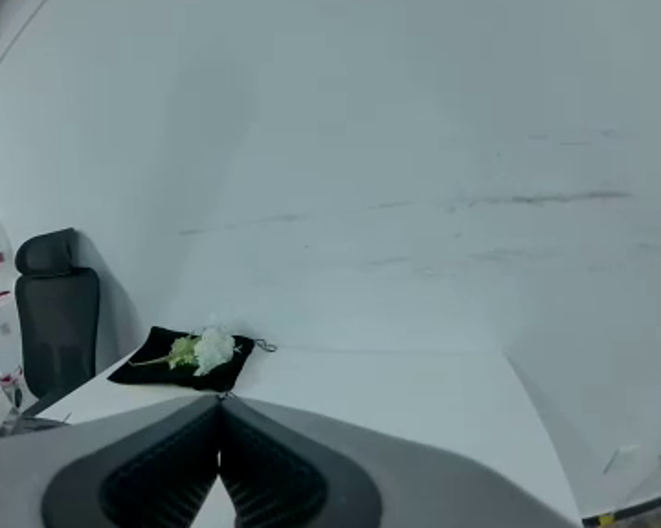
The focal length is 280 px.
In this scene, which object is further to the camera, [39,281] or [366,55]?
[39,281]

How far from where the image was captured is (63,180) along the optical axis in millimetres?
652

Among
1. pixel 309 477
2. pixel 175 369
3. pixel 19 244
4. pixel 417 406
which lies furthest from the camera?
pixel 19 244

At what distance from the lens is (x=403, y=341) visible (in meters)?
0.619

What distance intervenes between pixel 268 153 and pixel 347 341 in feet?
1.470

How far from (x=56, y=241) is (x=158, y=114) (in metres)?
0.613

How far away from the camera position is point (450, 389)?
1.659 feet

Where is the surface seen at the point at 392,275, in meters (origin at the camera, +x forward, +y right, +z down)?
(0.589, 0.124, 0.024)

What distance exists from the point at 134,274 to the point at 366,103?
2.491ft

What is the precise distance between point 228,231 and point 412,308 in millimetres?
435

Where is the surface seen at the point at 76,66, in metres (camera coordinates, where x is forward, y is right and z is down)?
(0.542, -0.771, -0.694)

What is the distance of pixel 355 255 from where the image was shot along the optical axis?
23.25 inches

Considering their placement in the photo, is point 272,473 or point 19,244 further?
point 19,244

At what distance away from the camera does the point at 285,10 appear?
47.8cm

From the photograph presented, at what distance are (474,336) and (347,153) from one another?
45.0cm

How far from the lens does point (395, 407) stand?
1.542 ft

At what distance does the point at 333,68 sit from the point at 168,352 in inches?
29.98

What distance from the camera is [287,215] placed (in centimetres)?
58.8

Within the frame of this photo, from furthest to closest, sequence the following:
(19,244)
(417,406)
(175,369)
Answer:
1. (19,244)
2. (175,369)
3. (417,406)

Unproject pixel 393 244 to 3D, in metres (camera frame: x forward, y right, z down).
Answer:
(0.574, 0.125, -0.037)

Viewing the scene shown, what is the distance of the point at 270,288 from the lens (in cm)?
63.5

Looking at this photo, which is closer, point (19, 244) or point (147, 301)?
point (147, 301)

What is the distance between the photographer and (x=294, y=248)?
60.4cm
